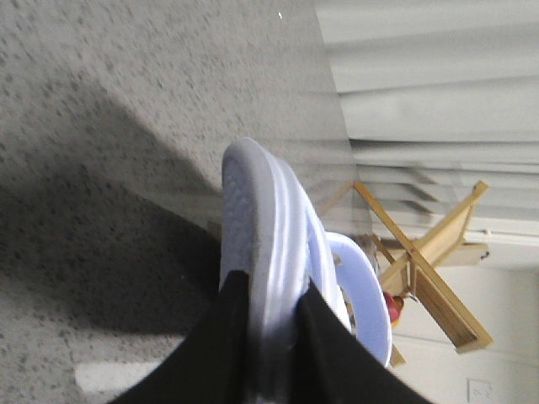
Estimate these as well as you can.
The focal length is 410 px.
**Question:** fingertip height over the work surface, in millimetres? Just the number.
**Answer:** 99

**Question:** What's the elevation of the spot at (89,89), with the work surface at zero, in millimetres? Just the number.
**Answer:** 0

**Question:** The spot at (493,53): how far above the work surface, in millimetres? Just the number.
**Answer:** 225

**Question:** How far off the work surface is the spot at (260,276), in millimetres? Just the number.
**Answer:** 103

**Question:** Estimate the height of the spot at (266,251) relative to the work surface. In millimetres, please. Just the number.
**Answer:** 103

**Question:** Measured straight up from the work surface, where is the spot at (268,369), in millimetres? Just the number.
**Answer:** 108

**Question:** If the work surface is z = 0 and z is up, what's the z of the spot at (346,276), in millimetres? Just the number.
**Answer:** 98

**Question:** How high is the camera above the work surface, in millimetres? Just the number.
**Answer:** 136

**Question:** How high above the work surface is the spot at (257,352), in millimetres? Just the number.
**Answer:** 106

